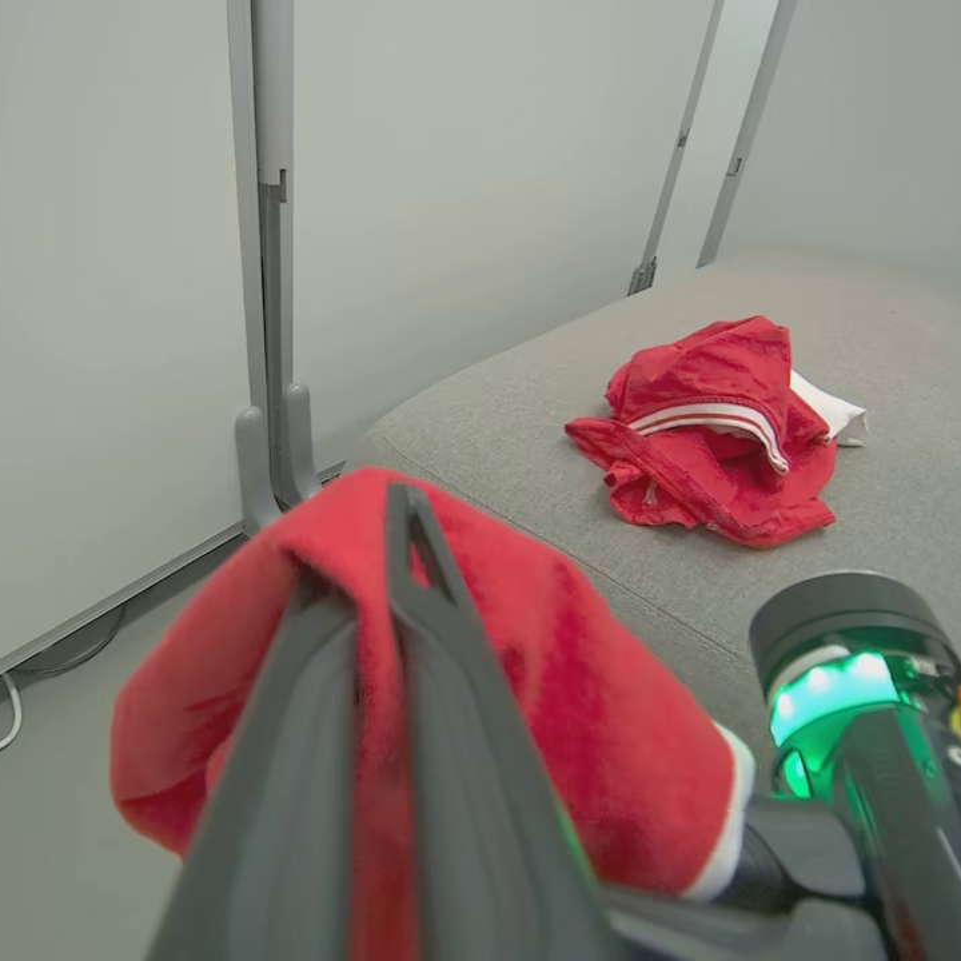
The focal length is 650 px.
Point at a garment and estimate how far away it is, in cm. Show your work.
Position in the image: (713, 445)
Edge pixels: (637, 354), (807, 531)
Size in pixels = sqrt((807 - 637)^2 + (531 - 354)^2) = 245 px
Real size: about 17.3 cm
Distance from the camera = focal length * real size / size in pixels = 650 * 17.3 / 245 = 45.9 cm
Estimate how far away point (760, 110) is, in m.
1.240
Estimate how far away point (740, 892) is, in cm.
10.4
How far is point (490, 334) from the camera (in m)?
1.143
